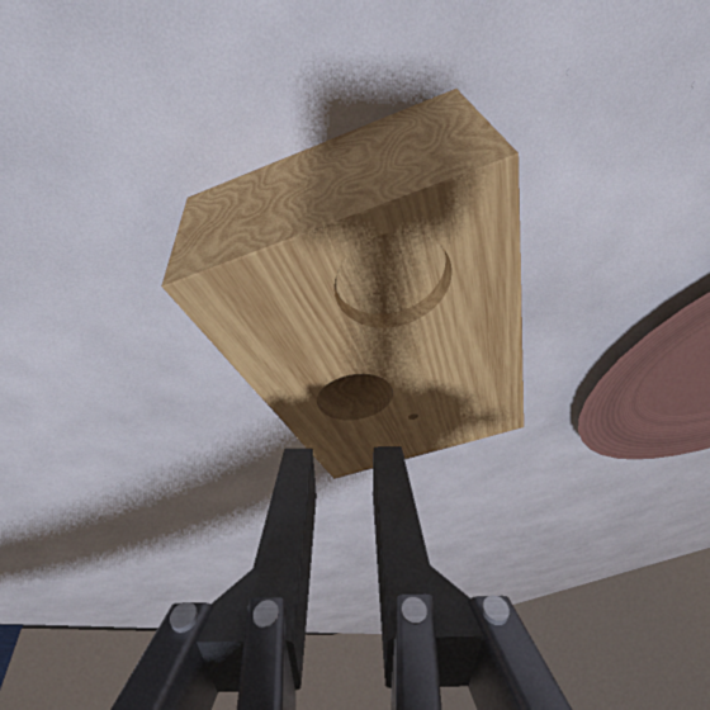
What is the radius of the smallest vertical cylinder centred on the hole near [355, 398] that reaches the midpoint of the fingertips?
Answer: Roughly 2.3 cm
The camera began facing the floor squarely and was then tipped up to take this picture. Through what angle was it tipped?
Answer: Roughly 48°
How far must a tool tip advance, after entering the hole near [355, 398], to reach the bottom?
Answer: Roughly 2.2 cm
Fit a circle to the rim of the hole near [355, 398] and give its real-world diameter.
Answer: Roughly 3.1 cm
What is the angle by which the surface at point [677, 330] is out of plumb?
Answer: Roughly 80°
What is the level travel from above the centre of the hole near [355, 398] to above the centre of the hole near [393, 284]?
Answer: Roughly 5.7 cm
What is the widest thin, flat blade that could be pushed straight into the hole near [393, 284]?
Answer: Roughly 3.6 cm
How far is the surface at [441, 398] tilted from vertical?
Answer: Roughly 90°
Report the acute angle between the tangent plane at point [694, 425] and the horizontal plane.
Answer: Roughly 18°
